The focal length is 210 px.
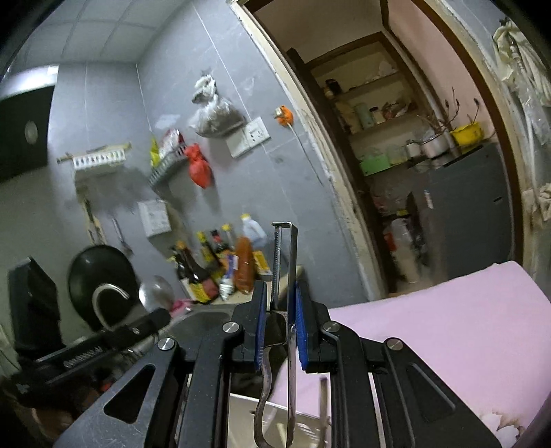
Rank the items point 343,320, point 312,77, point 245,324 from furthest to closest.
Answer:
point 312,77, point 343,320, point 245,324

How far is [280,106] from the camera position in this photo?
622 millimetres

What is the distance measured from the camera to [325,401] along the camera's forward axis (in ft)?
0.698

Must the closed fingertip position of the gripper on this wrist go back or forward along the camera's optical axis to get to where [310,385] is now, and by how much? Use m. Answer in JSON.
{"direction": "forward", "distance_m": 0.122}

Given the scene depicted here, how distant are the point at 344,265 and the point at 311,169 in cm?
34.5

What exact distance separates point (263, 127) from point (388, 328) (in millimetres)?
682

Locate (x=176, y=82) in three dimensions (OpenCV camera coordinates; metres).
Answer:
(-0.497, -0.740, 0.764)

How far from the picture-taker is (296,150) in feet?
2.149

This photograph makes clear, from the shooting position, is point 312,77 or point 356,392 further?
point 312,77

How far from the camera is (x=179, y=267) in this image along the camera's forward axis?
2.700ft

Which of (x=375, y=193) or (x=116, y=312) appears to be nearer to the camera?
(x=116, y=312)

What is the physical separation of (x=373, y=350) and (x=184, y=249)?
80.2 centimetres

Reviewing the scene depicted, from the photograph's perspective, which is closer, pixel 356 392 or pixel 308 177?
pixel 356 392

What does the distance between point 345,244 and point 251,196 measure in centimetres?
38.3

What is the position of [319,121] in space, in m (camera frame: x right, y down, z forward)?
(0.142, -0.369, 0.624)

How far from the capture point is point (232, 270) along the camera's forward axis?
0.767m

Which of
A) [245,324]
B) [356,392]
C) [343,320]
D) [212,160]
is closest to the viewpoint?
[356,392]

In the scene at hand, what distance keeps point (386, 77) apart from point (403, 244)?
145.5cm

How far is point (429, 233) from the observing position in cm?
108.8

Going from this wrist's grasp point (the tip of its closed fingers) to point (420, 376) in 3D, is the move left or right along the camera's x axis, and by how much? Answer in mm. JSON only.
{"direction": "right", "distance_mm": 45}

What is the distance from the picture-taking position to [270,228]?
2.594 feet

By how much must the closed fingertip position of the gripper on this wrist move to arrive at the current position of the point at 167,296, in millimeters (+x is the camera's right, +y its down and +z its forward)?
(-109, 26, 52)

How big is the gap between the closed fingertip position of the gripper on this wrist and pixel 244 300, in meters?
0.595

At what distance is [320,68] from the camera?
1531 mm

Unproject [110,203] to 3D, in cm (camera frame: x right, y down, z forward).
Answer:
(-72.2, -12.5, 70.5)

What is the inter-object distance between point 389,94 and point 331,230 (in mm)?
1672

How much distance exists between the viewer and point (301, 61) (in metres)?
1.191
